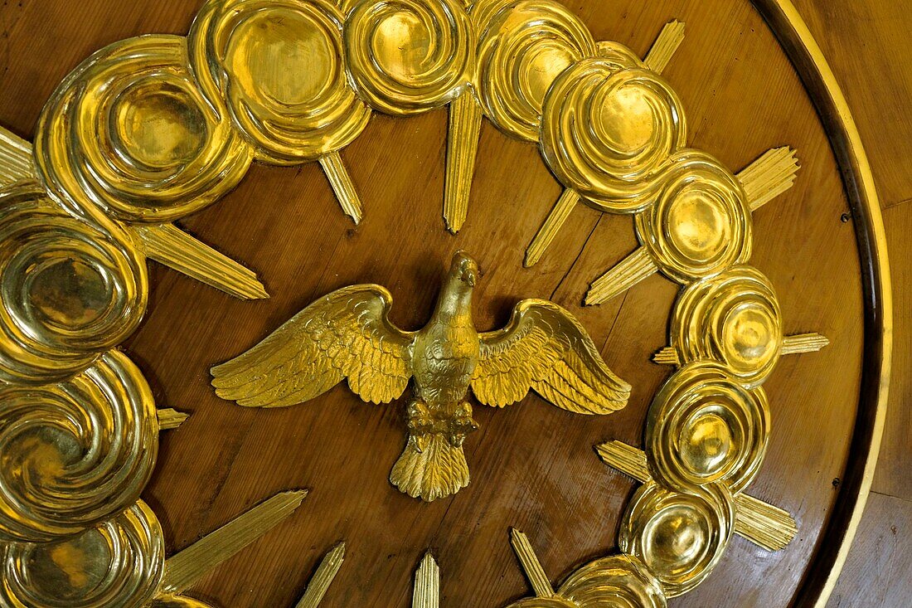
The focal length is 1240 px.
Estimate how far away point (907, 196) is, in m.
1.790
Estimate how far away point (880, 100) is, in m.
1.766
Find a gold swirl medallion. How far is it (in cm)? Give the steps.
Position in the image: (137, 136)
Edges: (40, 118), (252, 156)
Apparent size = sqrt((252 - 40)^2 + (156 - 118)^2) = 215 px
Actual size: about 22.8 cm
Distance from the camera = focal length * actual size / apparent size = 1240 * 22.8 / 215 = 131.5 cm
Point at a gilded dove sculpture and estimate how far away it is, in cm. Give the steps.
Position in the image: (430, 364)
Edges: (215, 368), (628, 386)
Apparent size = sqrt((628 - 215)^2 + (386 - 368)^2) = 413 px
Actual size: about 48.5 cm
Distance from the camera = focal length * actual size / apparent size = 1240 * 48.5 / 413 = 145.6 cm
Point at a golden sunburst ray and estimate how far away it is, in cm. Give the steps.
Position in the image: (573, 196)
Edges: (527, 266), (673, 20)
Apparent size = sqrt((673 - 527)^2 + (266 - 20)^2) = 286 px
Actual size: about 35.8 cm
Distance from the camera = focal length * actual size / apparent size = 1240 * 35.8 / 286 = 155.2 cm
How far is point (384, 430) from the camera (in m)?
1.491
